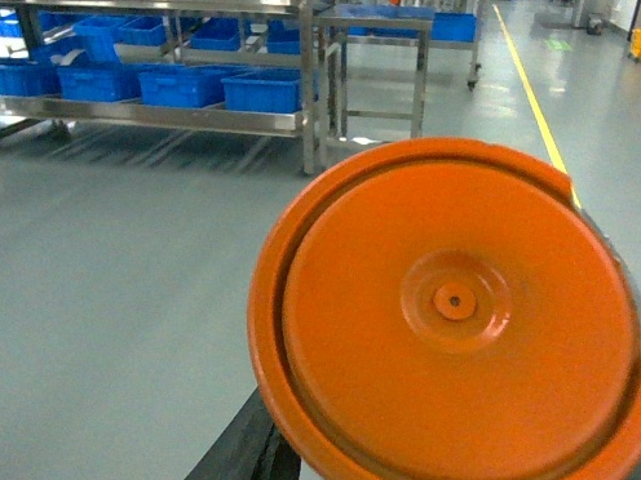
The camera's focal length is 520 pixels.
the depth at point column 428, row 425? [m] That's 0.064 metres.
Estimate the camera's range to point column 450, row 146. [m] It's 0.067 metres away.
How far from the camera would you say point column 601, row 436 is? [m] Depth: 0.062 metres.
